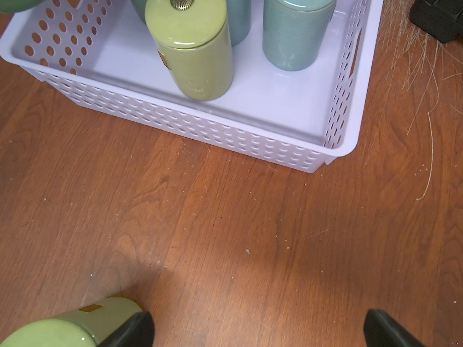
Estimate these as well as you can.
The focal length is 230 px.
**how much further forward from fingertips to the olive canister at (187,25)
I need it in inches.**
7.3 inches.

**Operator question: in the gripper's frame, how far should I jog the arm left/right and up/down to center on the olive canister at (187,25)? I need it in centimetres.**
Left 7.0 centimetres, up 12.7 centimetres.

